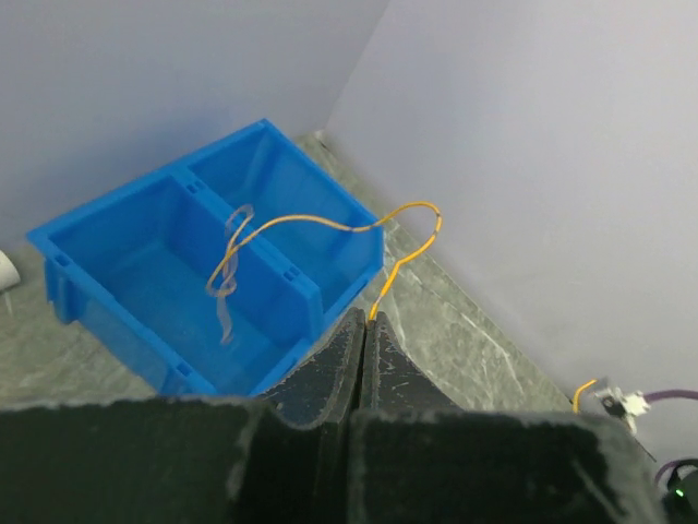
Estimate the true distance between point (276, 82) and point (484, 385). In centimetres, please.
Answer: 51.1 cm
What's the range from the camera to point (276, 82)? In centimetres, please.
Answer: 62.4 cm
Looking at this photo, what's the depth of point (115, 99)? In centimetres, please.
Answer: 46.0 cm
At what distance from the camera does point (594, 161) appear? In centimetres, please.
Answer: 58.2 cm
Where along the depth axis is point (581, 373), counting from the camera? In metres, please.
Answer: 0.736 m
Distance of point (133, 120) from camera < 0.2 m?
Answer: No
